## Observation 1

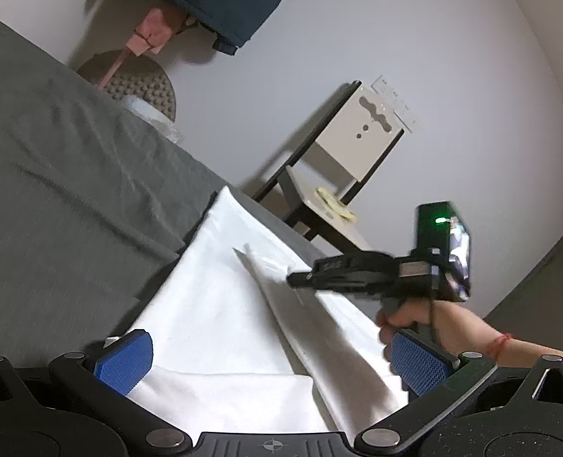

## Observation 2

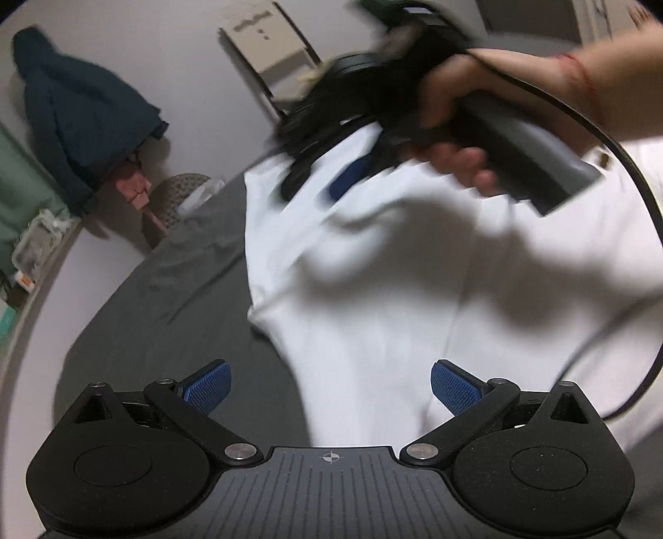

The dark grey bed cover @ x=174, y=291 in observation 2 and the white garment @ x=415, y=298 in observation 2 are 0.34 meters apart.
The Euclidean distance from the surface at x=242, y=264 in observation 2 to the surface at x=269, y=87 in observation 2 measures 1.41 meters.
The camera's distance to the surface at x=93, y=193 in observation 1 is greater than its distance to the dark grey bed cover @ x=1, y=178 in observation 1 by 0.06 meters.
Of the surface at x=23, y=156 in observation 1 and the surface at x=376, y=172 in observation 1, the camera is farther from the surface at x=376, y=172 in observation 1.
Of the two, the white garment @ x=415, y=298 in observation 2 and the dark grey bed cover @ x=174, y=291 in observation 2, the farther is the dark grey bed cover.
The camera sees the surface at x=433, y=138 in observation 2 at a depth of 0.16 meters.
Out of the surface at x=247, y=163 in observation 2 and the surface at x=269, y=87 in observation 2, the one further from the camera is the surface at x=247, y=163 in observation 2.
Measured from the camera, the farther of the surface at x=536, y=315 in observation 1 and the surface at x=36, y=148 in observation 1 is the surface at x=536, y=315 in observation 1.
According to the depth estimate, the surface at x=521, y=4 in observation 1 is 1.40 meters from the camera.
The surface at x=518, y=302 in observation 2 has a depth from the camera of 0.19 meters.
